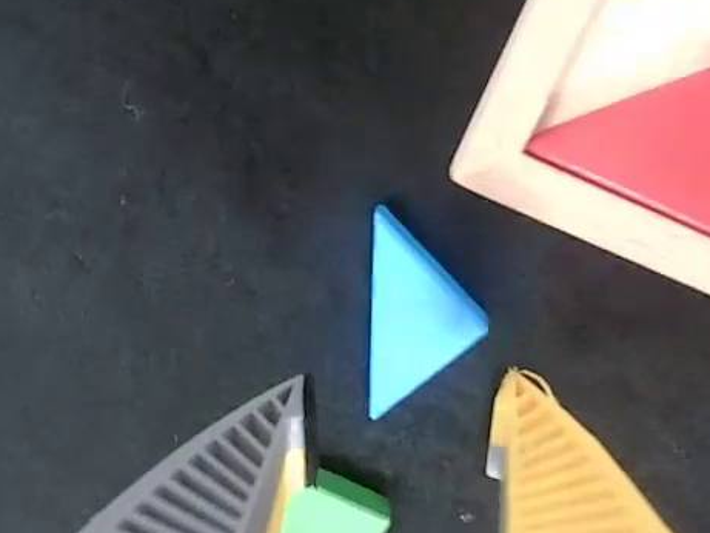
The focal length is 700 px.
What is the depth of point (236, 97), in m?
0.138
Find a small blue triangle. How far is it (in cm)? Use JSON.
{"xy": [424, 318], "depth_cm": 14.6}
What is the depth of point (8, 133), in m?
0.145
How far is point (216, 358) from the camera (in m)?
0.159
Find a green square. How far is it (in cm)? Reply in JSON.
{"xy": [336, 521], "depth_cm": 16.2}
